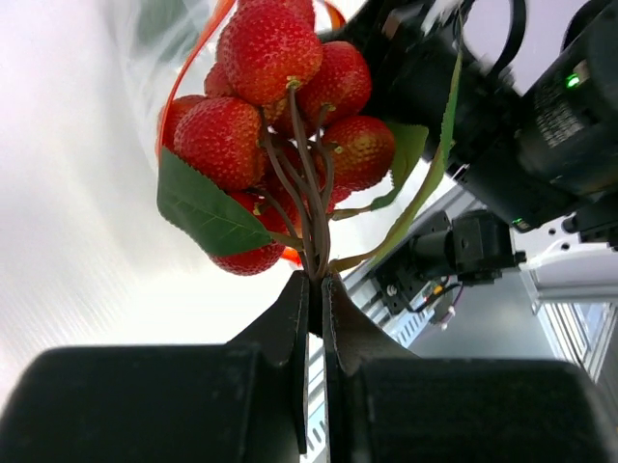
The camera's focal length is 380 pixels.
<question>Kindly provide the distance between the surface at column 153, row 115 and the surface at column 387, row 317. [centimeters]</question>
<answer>around 35.7 centimeters</answer>
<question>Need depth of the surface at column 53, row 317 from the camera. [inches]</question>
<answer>around 10.9 inches</answer>
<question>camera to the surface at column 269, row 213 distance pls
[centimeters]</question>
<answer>around 16.2 centimeters</answer>
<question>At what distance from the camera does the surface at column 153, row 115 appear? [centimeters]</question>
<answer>around 34.8 centimeters</answer>
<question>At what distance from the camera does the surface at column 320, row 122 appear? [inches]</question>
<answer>around 6.5 inches</answer>
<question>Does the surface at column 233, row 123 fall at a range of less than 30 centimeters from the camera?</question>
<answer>yes</answer>
